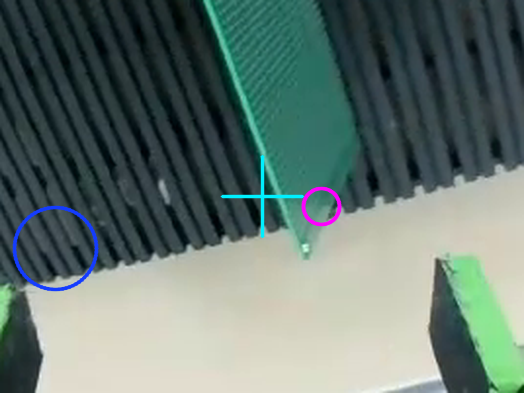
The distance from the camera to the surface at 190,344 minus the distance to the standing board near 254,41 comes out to one hundred fifty millimetres.
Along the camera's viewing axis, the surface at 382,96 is two hundred forty-six millimetres out.
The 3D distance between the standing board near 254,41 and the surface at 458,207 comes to one hundred thirty-eight millimetres.
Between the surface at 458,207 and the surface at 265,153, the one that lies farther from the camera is the surface at 458,207.
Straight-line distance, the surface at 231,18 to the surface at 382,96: eighty-seven millimetres.
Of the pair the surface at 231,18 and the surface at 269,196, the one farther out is the surface at 269,196.
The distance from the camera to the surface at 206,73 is two hundred fifty-two millimetres.
